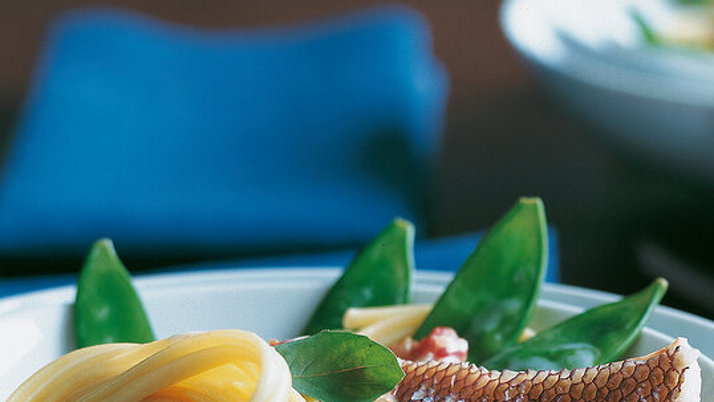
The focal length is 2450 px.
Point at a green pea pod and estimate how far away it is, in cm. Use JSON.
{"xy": [585, 335], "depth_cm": 58.3}
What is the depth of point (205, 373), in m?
0.536
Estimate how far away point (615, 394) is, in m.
0.537
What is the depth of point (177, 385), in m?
0.539
